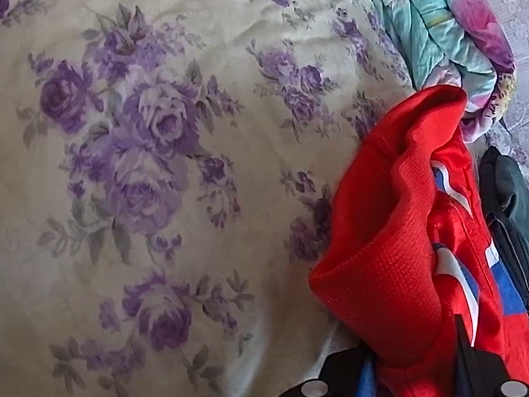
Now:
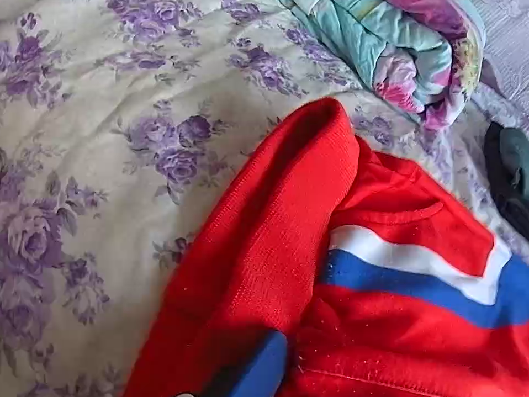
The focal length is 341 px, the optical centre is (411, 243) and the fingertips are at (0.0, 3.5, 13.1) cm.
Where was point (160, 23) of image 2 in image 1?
out of view
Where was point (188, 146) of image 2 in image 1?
[306, 91]
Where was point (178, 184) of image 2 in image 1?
[299, 123]
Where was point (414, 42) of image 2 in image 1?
[468, 62]
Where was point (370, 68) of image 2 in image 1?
[426, 72]
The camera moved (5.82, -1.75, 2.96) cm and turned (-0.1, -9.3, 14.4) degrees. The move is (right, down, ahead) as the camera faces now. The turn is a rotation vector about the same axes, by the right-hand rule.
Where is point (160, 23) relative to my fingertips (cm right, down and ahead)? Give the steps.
Match in image 1: out of view, so can't triangulate
Estimated depth: about 13.0 cm
Right of the camera: about -15.2 cm
Down from the camera: about -13.3 cm
Offset = (right, down, depth) - fingertips = (-15.2, -13.3, 13.0) - (0.0, 3.5, 13.1) = (-15.2, -16.8, -0.1) cm
Between the fingers? no
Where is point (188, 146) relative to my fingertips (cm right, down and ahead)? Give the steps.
Match in image 1: (306, 91)
Lens distortion: too large to triangulate
Estimated depth: about 12.5 cm
Right of the camera: about -10.1 cm
Down from the camera: about -4.3 cm
Offset = (right, down, depth) - fingertips = (-10.1, -4.3, 12.5) - (0.0, 3.5, 13.1) = (-10.1, -7.8, -0.6) cm
Between the fingers? no
